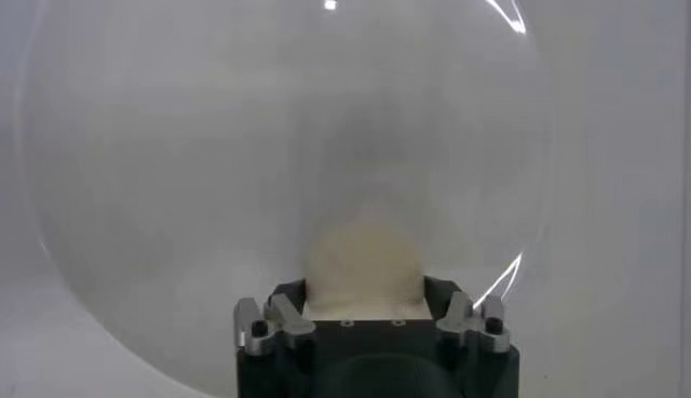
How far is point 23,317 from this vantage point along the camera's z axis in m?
0.198

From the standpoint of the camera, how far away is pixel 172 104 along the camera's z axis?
0.667 ft

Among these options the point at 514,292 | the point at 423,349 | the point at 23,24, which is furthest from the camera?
the point at 514,292

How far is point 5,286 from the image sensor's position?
0.195 metres

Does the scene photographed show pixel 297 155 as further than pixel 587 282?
No

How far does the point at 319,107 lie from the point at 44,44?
0.142 metres

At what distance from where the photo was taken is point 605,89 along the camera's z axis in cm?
27.1

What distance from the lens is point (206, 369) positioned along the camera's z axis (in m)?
0.214

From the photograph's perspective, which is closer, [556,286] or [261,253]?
[261,253]

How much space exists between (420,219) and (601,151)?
0.522ft

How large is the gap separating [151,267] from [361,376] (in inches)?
5.78

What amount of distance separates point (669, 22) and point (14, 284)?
1.581 feet

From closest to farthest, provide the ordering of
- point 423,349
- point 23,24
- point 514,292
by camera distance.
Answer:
point 423,349 → point 23,24 → point 514,292

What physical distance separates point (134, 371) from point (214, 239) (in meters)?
0.094

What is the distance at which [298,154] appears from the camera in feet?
0.730

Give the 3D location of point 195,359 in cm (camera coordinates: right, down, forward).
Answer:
(-9.2, 9.4, 21.3)

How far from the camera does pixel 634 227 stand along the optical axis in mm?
292

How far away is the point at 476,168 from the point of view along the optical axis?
24.5cm

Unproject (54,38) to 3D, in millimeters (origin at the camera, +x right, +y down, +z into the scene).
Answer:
(-148, -82, 178)

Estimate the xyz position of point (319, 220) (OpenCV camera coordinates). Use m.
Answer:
(-0.019, 0.011, 0.228)

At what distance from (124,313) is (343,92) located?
18.4 centimetres

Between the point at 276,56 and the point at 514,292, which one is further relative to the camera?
the point at 514,292

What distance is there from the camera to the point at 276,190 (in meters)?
0.221
